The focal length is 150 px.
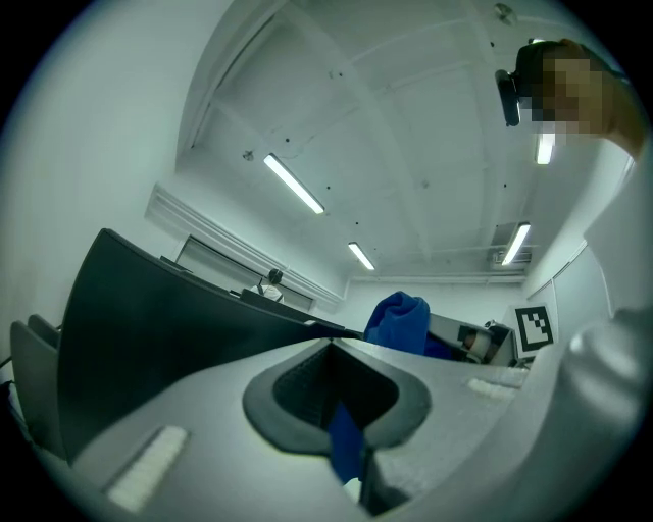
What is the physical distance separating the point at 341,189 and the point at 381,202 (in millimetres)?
770

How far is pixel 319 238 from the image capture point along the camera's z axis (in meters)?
4.037

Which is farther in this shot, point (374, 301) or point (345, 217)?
point (374, 301)

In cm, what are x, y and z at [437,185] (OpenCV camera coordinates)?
(170.0, -120.9, 198.1)

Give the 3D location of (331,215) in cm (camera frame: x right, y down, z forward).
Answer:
(4.8, -100.9, 327.5)

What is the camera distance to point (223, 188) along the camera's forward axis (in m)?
2.439

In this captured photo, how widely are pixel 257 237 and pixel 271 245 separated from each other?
0.360 metres

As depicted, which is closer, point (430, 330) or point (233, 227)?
point (430, 330)

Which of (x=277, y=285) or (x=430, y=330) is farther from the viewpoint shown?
(x=277, y=285)

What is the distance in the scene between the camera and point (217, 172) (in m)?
2.329

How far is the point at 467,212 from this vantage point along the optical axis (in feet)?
6.984

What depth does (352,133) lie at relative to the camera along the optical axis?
1734 mm

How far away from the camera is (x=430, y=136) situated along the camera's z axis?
1.426 m

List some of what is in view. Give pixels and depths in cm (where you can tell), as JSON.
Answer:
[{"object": "cloth", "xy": [399, 320], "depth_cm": 18.2}, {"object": "monitor", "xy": [153, 326]}]

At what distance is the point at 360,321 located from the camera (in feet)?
12.921

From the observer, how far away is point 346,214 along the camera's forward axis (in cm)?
315.2

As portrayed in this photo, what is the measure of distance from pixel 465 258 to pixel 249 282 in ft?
16.761

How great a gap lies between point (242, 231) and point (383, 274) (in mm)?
3735
